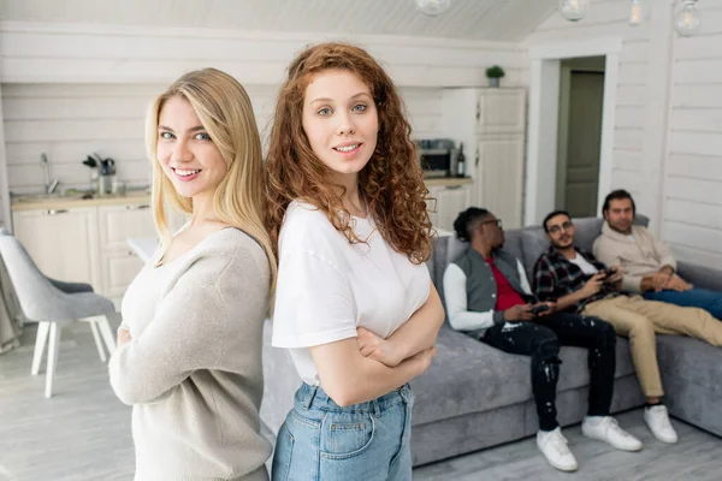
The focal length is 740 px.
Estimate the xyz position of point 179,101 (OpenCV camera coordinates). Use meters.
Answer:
(-0.32, -0.25, 1.32)

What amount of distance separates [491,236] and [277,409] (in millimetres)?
1346

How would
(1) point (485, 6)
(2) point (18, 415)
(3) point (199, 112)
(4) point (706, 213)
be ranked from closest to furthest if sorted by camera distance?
(3) point (199, 112), (2) point (18, 415), (4) point (706, 213), (1) point (485, 6)

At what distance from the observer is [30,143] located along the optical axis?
5688 mm

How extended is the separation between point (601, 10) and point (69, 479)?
5.33 metres

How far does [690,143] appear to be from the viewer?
541cm

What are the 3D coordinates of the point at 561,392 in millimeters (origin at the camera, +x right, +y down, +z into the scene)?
(940, 714, 3453)

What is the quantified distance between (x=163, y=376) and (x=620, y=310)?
2951mm

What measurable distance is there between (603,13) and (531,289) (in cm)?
324

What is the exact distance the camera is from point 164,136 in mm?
1350

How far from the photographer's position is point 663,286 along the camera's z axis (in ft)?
13.6

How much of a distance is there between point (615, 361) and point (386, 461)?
2.43 metres

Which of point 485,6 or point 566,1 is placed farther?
point 485,6

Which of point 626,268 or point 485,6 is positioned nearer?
point 626,268

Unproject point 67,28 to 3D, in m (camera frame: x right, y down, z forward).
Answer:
(-2.12, -1.54, 5.33)

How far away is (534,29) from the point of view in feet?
22.7

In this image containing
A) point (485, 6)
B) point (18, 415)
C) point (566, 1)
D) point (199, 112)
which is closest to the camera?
point (199, 112)

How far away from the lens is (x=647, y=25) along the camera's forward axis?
5.70 m

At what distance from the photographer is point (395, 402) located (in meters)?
1.39

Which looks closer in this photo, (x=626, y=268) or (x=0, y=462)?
(x=0, y=462)

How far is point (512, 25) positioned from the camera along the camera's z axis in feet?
22.4

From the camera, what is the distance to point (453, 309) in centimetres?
359

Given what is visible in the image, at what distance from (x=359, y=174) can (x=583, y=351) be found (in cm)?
234
